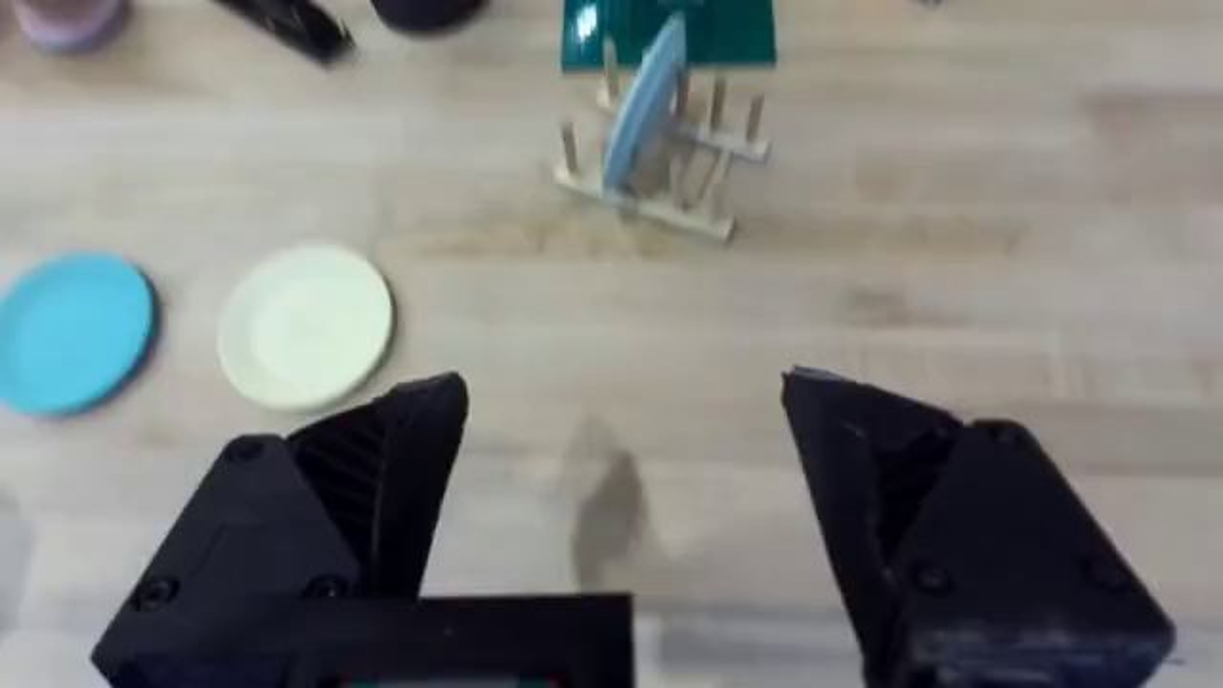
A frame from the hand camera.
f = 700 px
[INFO] sensor-to-cream-yellow plate at (308,323) distance (centimeters): 46.1
[INFO] the cream-yellow plate at (308,323) grip opening (centimeters): 11.7
[INFO] the bright blue plate at (75,331) z-depth (centimeters): 46.7
[INFO] depth of the pale blue plate at (644,104) (centimeters): 38.7
